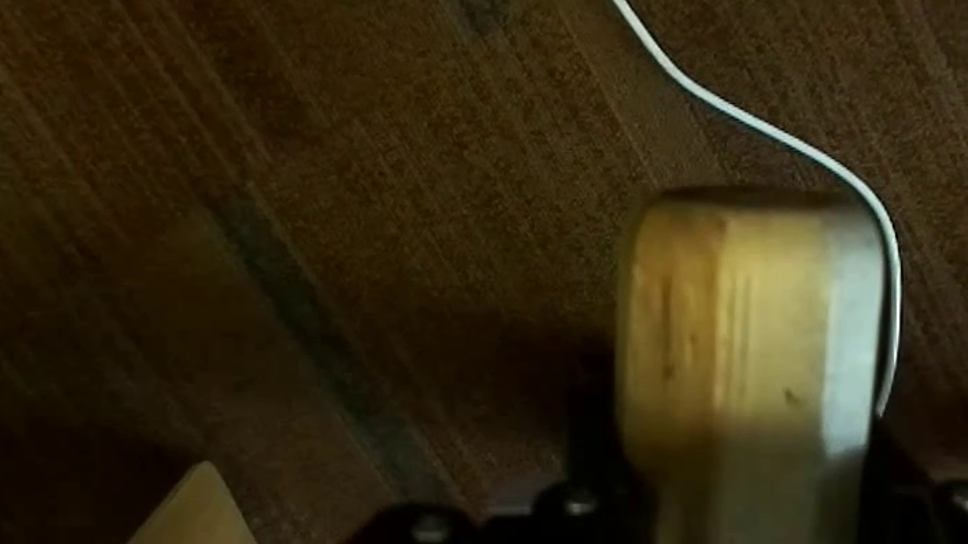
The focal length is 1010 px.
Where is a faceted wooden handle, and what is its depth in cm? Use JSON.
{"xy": [745, 326], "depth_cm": 13.6}
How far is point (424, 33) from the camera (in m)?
0.948
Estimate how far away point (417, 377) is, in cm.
103.6
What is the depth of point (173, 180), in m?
0.963
